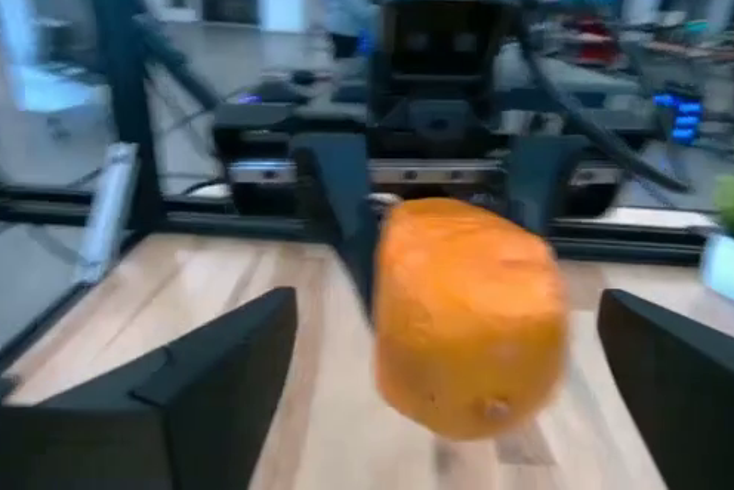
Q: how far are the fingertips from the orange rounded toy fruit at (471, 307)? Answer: 0.007 meters
